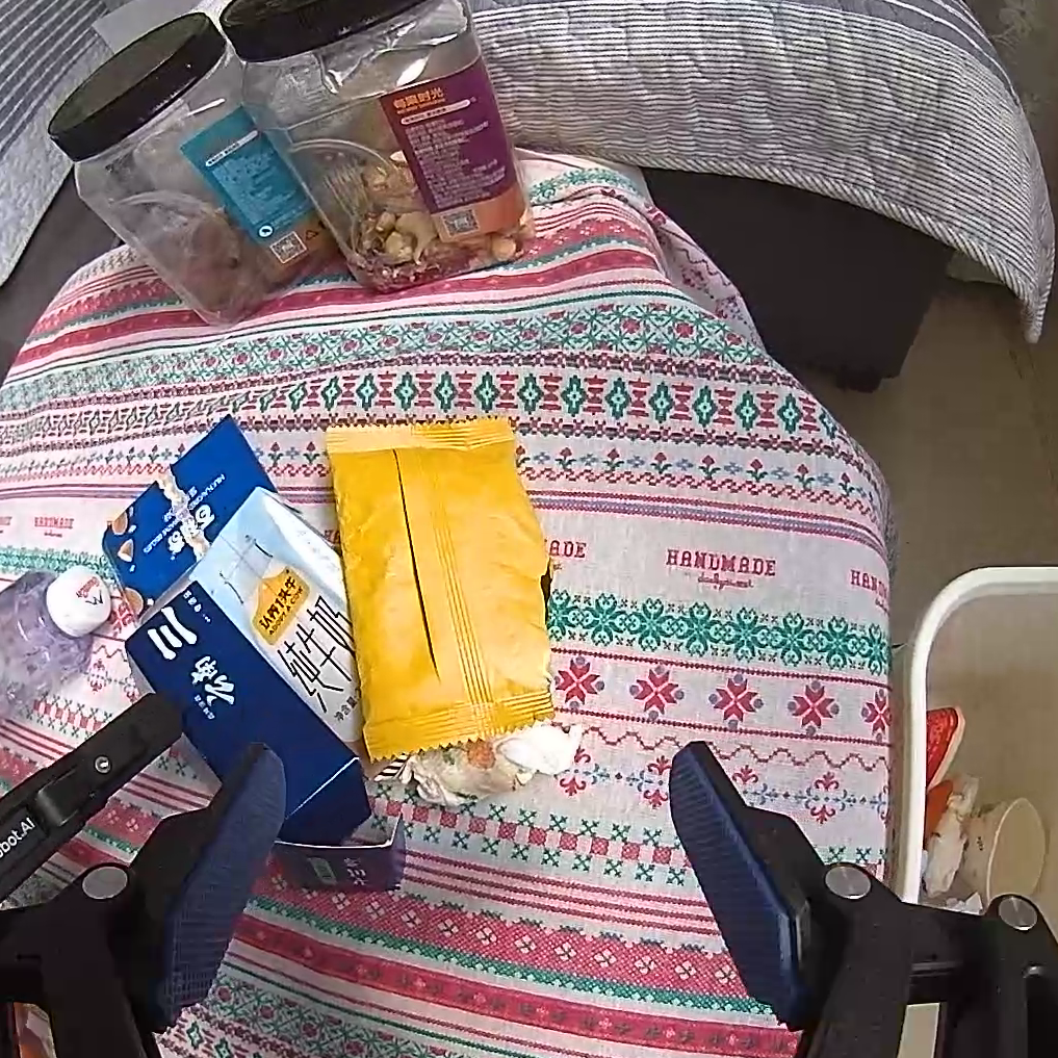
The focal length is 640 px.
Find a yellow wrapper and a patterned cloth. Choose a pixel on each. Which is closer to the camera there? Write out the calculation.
Yellow wrapper: pixel (442, 539), depth ~ 22.1 cm
Patterned cloth: pixel (518, 1056), depth ~ 19.4 cm
Depths: 19.4 < 22.1
Closer to the camera: patterned cloth
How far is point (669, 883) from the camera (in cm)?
19.9
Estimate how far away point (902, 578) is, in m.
0.437
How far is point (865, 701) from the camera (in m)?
0.196
